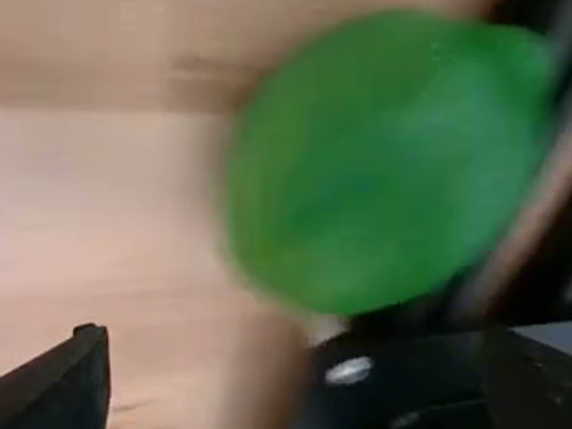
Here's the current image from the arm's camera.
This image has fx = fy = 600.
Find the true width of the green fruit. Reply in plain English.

About 5.8 centimeters across.

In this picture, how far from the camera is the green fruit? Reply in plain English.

Roughly 10.3 centimeters.

